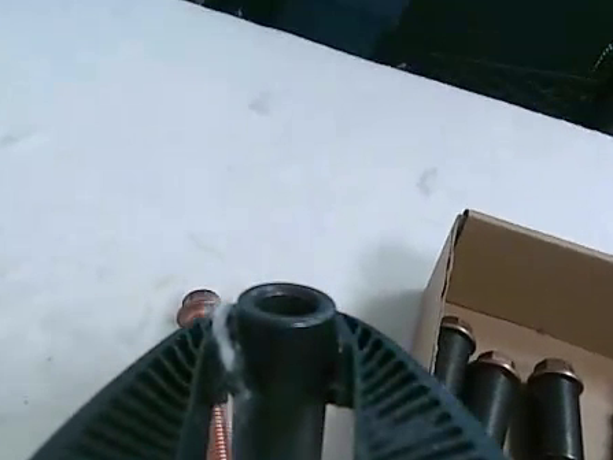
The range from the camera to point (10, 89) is 31.7 centimetres.
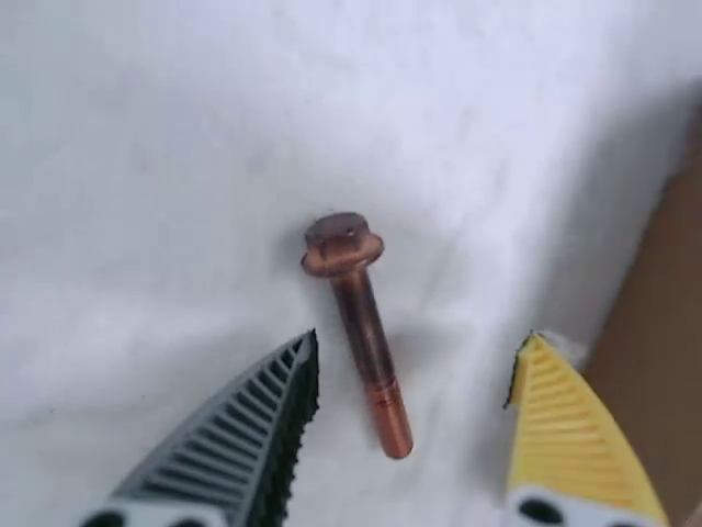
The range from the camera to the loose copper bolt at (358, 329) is 13.1 centimetres.
